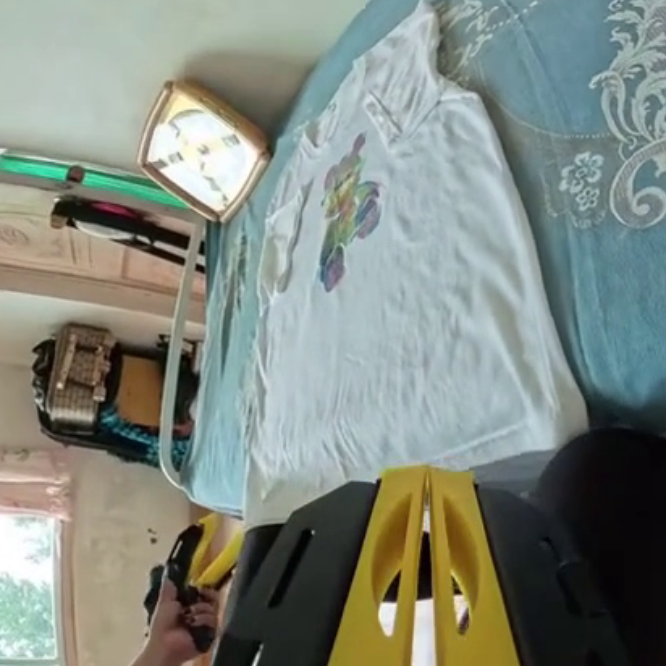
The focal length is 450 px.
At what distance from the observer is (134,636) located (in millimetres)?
3318

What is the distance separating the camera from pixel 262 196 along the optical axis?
1563 millimetres

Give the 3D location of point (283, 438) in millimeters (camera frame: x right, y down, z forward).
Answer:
(-97, 196, 852)

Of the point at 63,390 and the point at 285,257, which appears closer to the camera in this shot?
the point at 285,257

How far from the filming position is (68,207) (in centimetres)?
188.4

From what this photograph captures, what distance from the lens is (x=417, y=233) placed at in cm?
63.6

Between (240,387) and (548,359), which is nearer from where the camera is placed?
(548,359)

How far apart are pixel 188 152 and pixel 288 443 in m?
1.36

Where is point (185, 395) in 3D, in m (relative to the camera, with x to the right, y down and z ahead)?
(-1.135, 0.422, 3.416)

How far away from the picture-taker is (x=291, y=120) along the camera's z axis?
1.48 metres

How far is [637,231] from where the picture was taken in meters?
0.32

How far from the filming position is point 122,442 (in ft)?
11.09

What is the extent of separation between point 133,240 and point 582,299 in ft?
6.72

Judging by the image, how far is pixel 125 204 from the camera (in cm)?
195.9

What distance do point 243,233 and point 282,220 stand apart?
432 mm

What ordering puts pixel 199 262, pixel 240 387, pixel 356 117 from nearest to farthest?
pixel 356 117, pixel 240 387, pixel 199 262

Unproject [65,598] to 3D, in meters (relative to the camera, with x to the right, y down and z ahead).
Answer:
(-2.528, 2.093, 3.248)

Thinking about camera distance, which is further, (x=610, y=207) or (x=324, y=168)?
(x=324, y=168)

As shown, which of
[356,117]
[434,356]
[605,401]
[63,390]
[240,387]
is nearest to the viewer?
[605,401]

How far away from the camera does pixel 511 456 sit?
1.336 feet

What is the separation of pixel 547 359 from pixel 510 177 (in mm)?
241

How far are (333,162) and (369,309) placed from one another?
49.4 centimetres

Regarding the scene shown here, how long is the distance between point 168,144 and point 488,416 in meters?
1.72
